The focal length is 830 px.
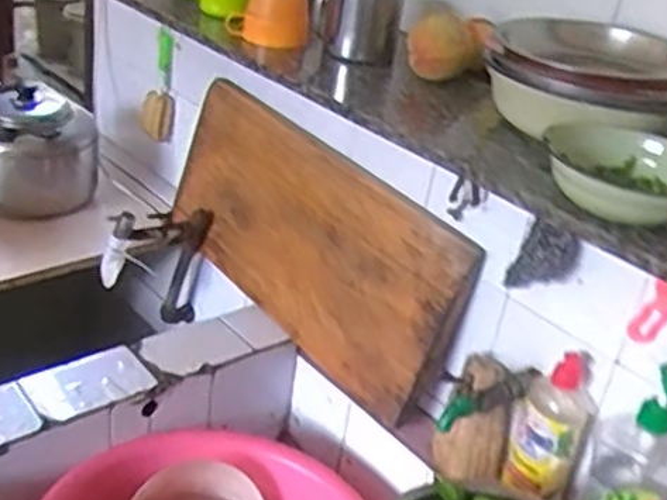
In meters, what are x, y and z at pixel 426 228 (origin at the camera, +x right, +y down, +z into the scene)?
(0.116, -0.026, 1.031)

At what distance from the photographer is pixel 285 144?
118.3 centimetres

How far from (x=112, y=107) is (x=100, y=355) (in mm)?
677

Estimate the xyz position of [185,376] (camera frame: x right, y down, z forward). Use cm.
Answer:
(-19.7, 16.9, 109.7)

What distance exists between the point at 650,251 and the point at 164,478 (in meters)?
0.67

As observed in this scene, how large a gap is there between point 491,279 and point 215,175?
50.1 cm

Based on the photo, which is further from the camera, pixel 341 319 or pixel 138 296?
pixel 138 296

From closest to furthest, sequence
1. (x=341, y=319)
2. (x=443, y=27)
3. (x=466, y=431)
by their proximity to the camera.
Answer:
(x=443, y=27), (x=466, y=431), (x=341, y=319)

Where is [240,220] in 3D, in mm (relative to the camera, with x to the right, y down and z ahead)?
(-144, -46, 1275)

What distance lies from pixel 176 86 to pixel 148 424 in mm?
615

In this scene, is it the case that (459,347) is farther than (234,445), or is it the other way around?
(234,445)

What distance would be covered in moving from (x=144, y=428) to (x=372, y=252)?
373 millimetres

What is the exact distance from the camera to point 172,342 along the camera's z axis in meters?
1.16

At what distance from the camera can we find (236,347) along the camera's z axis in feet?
3.79

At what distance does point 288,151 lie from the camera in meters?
1.18

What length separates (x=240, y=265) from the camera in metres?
1.27

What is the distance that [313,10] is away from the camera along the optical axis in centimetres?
96.2

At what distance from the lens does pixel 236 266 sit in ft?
4.20

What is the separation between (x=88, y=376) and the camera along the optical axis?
1.06 meters

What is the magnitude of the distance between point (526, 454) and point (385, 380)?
19.8cm

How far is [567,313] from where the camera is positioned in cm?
93.2

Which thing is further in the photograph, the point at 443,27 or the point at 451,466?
the point at 451,466

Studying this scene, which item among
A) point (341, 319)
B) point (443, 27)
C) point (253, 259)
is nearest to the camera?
point (443, 27)
